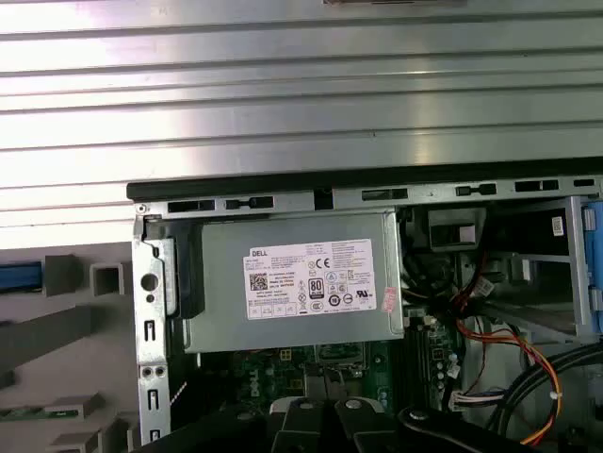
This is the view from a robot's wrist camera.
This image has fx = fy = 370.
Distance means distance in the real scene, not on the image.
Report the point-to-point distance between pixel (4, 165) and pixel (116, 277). 17.0cm
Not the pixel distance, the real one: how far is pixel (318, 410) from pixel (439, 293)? 27.7cm
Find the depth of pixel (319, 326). 22.1cm
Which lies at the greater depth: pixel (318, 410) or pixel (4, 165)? pixel (4, 165)
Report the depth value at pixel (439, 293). 35.3cm
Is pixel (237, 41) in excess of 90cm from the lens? no
